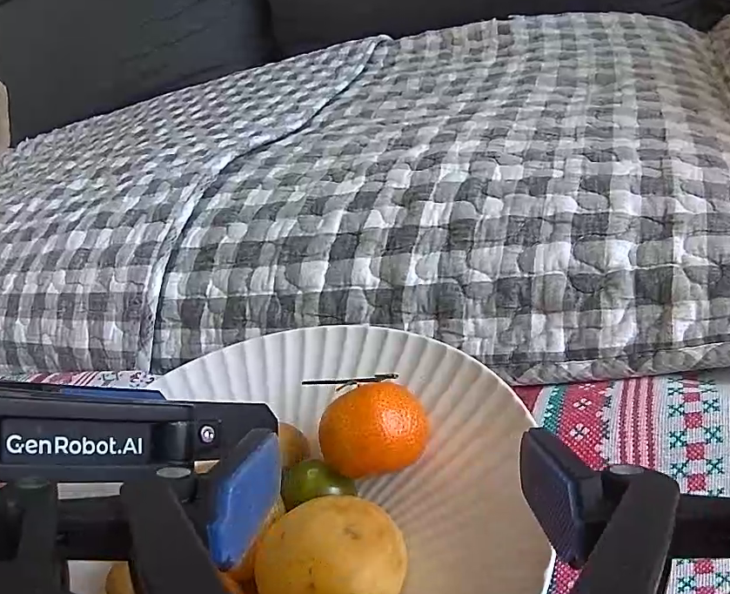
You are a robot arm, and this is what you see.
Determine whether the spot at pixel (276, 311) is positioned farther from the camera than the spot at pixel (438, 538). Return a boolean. True
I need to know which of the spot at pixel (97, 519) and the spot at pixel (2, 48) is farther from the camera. spot at pixel (2, 48)
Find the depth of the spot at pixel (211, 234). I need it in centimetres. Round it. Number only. 38
